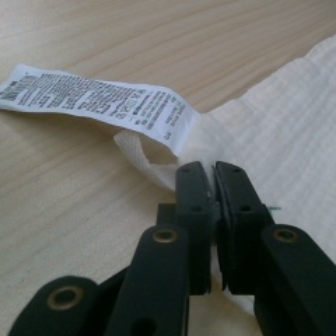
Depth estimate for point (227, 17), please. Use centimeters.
21.3 centimeters
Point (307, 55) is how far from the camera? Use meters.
0.204 meters
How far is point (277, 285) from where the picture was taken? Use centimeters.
6.0 centimeters
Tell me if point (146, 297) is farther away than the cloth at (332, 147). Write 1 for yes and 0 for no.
0
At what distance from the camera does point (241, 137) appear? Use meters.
0.142 meters
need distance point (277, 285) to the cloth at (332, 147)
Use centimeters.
12.7 centimeters
